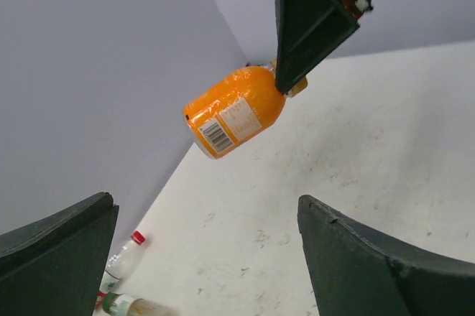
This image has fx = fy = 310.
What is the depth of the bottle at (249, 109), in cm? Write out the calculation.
Real size ≈ 5.8 cm
Edges: (227, 76), (263, 129)
Size in pixels = sqrt((263 - 227)^2 + (129 - 76)^2) = 64 px
Depth = focal length * real size / size in pixels = 310 * 5.8 / 64 = 28.1 cm
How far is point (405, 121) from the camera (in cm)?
57.2
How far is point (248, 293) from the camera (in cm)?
52.9
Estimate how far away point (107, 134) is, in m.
0.723
